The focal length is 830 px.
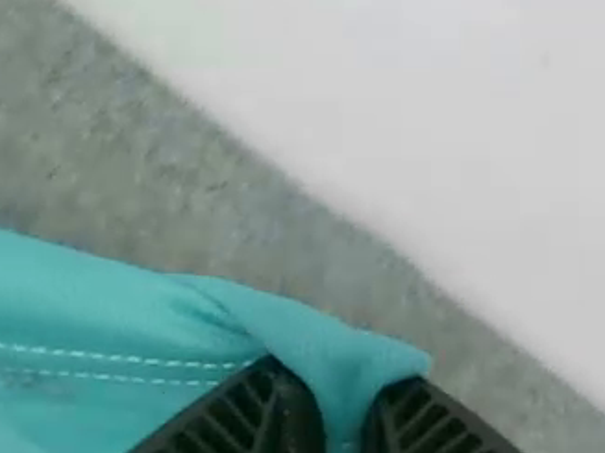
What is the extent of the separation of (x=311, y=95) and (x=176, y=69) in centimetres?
5.9

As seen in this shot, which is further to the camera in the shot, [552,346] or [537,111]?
[552,346]

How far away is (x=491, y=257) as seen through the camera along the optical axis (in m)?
0.402

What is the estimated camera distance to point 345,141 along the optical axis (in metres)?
0.383

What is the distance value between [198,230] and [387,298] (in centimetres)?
9.4

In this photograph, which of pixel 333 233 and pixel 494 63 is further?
pixel 333 233

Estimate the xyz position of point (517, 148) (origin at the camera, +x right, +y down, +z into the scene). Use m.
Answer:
(0.091, -0.033, 0.346)

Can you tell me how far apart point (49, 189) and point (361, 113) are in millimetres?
133

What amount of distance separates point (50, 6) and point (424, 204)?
0.182 meters

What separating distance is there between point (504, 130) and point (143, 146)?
0.148 m

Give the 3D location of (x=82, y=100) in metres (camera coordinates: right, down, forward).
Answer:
(-0.086, -0.050, 0.340)

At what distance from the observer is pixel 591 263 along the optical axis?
1.243 feet

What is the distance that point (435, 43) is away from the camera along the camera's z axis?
0.324m

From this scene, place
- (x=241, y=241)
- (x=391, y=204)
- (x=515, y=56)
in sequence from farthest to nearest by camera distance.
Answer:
(x=391, y=204)
(x=241, y=241)
(x=515, y=56)

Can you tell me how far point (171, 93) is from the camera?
1.187 ft

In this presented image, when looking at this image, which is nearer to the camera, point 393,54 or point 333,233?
point 393,54

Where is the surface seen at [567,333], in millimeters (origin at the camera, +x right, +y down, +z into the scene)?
(134, 55, 413)

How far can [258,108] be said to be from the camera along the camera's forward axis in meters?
0.379

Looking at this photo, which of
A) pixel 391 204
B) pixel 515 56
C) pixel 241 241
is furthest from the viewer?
pixel 391 204

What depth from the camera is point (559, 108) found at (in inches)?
12.65

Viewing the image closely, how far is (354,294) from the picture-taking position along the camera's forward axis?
0.374 metres

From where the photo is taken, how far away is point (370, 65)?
34.6cm

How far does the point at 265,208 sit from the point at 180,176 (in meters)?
0.040
